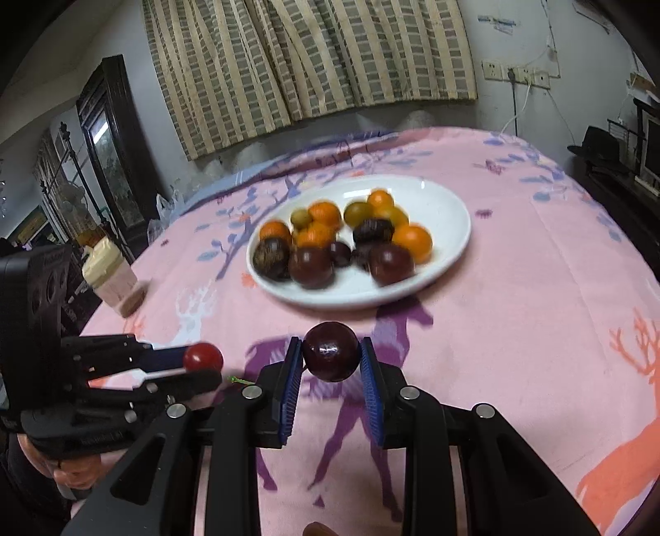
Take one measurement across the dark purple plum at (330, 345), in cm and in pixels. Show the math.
True size ≈ 3.0 cm
Opposite edges: (326, 322), (338, 382)
Apparent size = √((338 - 326)² + (382 - 322)²) = 61 px
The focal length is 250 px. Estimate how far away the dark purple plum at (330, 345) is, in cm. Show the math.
Depth = focal length × true size / apparent size = 250 × 3.0 / 61 = 12.3 cm
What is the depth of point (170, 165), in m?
1.255
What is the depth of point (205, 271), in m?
0.347
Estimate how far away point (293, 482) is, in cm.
12.6
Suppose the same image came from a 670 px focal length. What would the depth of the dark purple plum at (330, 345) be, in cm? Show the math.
Depth = focal length × true size / apparent size = 670 × 3.0 / 61 = 33.0 cm
